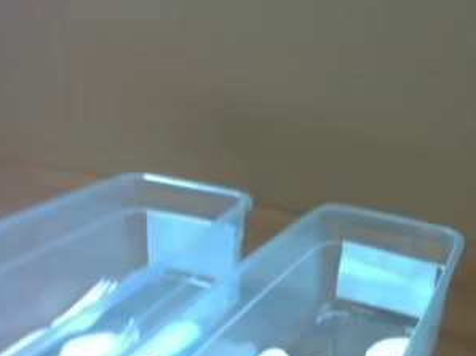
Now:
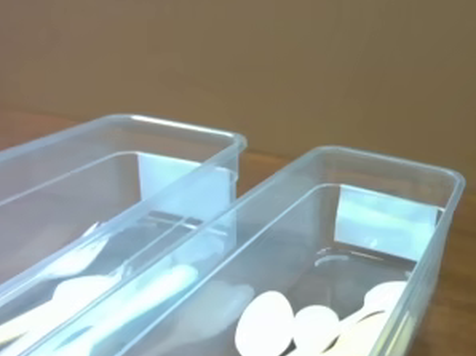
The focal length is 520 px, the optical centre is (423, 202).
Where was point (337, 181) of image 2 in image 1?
[340, 238]
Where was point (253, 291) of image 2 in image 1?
[256, 349]
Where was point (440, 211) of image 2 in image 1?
[440, 269]
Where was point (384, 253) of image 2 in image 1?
[384, 308]
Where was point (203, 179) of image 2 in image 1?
[210, 237]
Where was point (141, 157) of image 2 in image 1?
[150, 216]
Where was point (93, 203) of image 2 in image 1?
[103, 260]
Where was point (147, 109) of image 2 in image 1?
[157, 164]
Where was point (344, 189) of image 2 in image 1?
[346, 246]
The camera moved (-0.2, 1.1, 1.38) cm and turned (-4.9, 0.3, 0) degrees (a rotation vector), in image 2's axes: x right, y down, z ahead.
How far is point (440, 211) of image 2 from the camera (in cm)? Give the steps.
Match in image 1: (440, 269)
Lens distortion: small
With the camera's turn undone = (440, 269) rotated by (4.9, -0.3, 0) degrees = (437, 224)
Shift in y = 224 - 211 = 13 px
Pixels from centre = 224 - 202 = 22 px
Depth = (focal length * move down - pixels from centre * move ahead) / shift = (520 * 1.1 - 22 * 1.38) / 13 = (572 - 30.36) / 13 = 541.64 / 13 = 41.7 cm
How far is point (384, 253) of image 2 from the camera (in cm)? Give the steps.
Match in image 1: (384, 308)
Lens distortion: small
With the camera's turn undone = (384, 308) rotated by (4.9, -0.3, 0) degrees = (382, 262)
Shift in y = 262 - 253 = 9 px, too small to triangulate
Depth: about 46.0 cm
